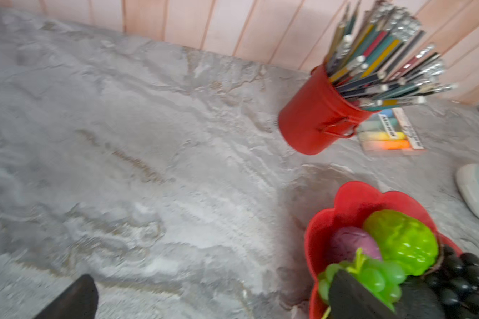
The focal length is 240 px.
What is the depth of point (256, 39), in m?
0.443
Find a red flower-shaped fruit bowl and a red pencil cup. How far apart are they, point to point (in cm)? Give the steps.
Red flower-shaped fruit bowl: pixel (358, 200), depth ~ 32.7 cm
Red pencil cup: pixel (318, 118), depth ~ 32.1 cm
Gap across the image ~ 11.9 cm
Depth gap = 32.7 - 32.1 = 0.6 cm
Total distance = sqrt(gap across the image**2 + depth gap**2) = sqrt(11.9**2 + 0.6**2) = 11.9 cm
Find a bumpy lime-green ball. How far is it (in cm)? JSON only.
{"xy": [406, 240], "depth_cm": 27.9}
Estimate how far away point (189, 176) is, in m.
0.315
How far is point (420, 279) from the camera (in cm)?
29.1
